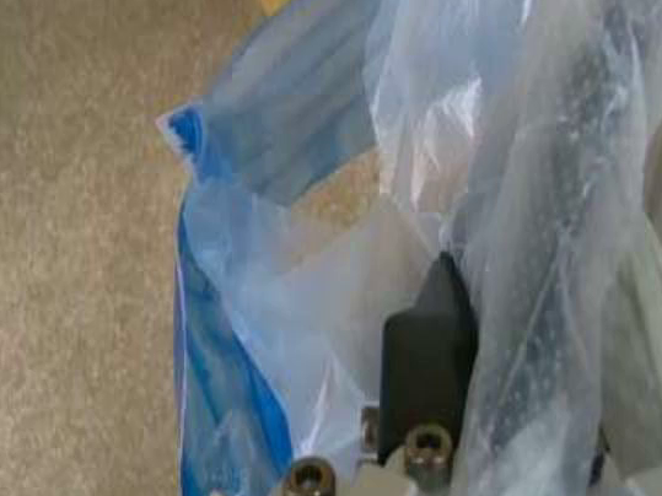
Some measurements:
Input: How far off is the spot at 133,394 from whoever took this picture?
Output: I'd estimate 0.452 m.
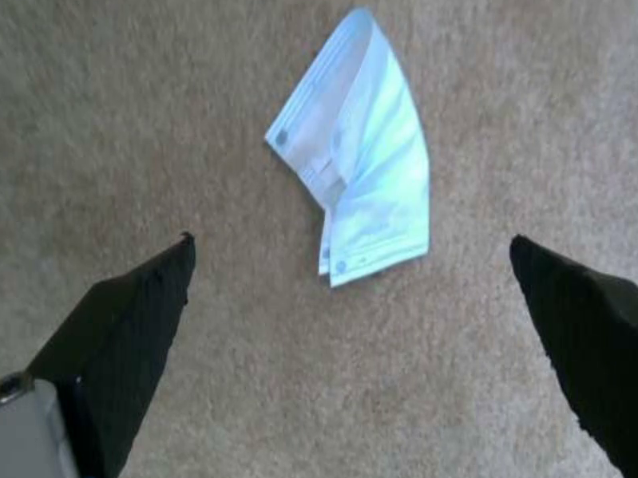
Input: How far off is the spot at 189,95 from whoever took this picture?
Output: I'd estimate 0.231 m.
